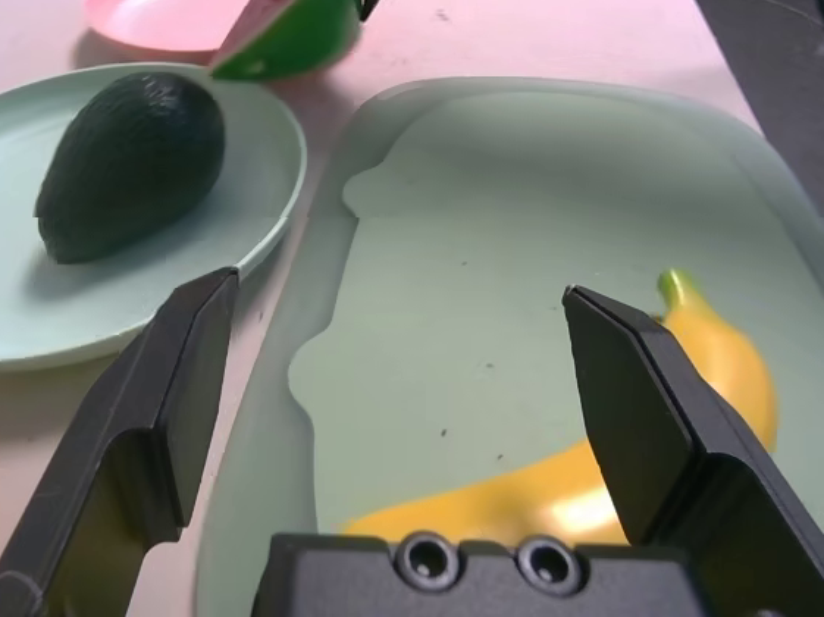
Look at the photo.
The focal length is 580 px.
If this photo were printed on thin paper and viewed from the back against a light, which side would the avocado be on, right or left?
Right.
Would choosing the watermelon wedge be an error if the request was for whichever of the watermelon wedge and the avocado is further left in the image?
Yes.
